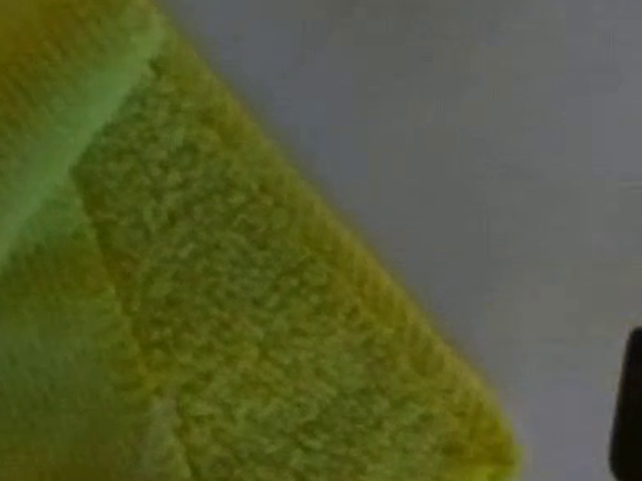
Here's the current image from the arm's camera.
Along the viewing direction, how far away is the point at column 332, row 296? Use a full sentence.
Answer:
The range from the camera to the point at column 332, row 296 is 18.0 cm.
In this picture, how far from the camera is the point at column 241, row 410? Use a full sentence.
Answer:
The camera's distance to the point at column 241, row 410 comes out to 18.1 cm.
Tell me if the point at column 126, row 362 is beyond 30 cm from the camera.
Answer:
No.
